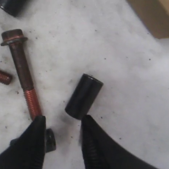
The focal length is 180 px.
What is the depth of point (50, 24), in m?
0.144
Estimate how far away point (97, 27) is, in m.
0.145
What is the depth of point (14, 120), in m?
0.152
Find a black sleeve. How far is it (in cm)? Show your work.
Position in the image: (83, 97)
Edge pixels: (72, 117), (94, 77)
Size in pixels = sqrt((94 - 72)^2 + (117 - 77)^2) = 46 px
Actual size: about 3.4 cm
Distance from the camera = focal length * actual size / size in pixels = 180 * 3.4 / 46 = 13.3 cm
